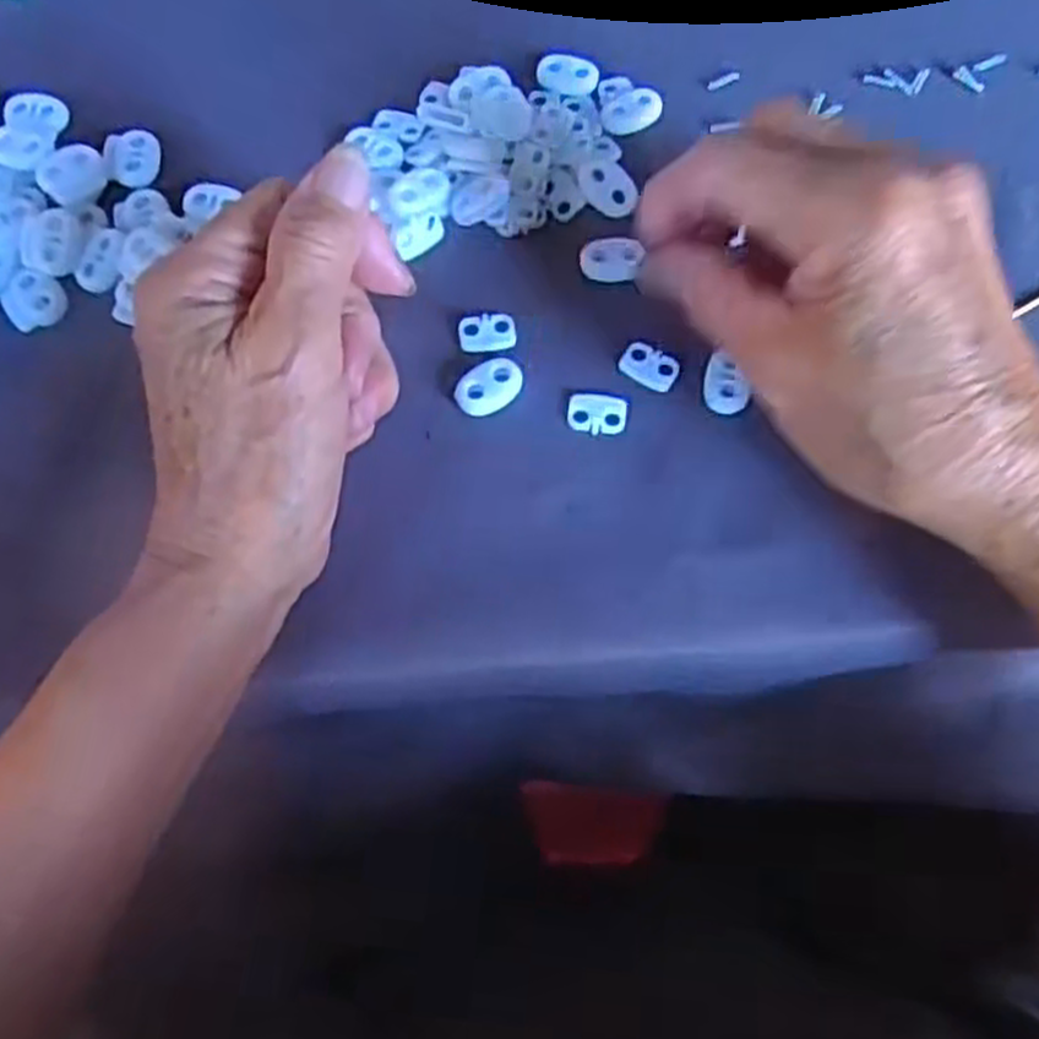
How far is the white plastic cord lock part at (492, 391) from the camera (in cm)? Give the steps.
Edge pixels: (458, 407), (519, 367)
Actual size ≈ 2.4 cm
Size in the image = √((519 − 458)² + (407 − 367)²) = 73 px
Focal length ≈ 980 px
Depth = focal length × actual size ÷ size in the image = 980 × 2.4 ÷ 73 = 32.2 cm
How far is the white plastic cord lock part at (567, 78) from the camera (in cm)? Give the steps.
Edge pixels: (535, 75), (599, 75)
Actual size ≈ 2.3 cm
Size in the image = 599 − 535 = 64 px
Depth = focal length × actual size ÷ size in the image = 980 × 2.3 ÷ 64 = 35.2 cm
